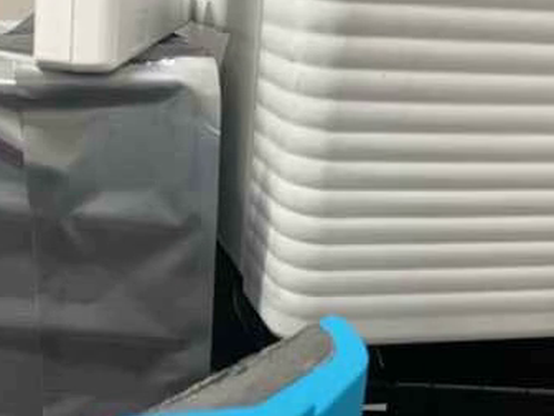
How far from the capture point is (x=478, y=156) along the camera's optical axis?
19.1 centimetres

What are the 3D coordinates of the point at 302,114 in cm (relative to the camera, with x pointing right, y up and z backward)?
(0.6, 2.3, -18.1)

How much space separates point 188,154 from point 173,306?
1.78 inches

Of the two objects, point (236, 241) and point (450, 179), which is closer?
point (450, 179)

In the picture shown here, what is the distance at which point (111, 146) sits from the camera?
185 mm

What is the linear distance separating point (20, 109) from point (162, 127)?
0.035 meters

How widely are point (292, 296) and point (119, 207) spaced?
5.3cm

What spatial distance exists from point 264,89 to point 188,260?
5.2cm

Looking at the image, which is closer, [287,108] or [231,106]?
[287,108]

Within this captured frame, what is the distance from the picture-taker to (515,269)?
205 millimetres

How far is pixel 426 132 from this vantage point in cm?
18.6

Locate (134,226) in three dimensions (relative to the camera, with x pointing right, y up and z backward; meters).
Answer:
(-0.039, -0.005, -0.194)

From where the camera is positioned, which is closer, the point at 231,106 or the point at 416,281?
the point at 416,281

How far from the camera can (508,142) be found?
0.192 meters

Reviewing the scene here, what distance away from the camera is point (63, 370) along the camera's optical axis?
8.20 inches

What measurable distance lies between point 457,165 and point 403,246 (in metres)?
0.025

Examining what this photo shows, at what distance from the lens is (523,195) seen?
0.198 metres

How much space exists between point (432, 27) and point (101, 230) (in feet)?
0.326

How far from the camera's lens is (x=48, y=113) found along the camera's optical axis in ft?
0.592

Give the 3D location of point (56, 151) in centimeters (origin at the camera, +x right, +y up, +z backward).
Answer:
(-5.7, 1.5, -18.4)

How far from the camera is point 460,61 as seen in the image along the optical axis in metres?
0.182
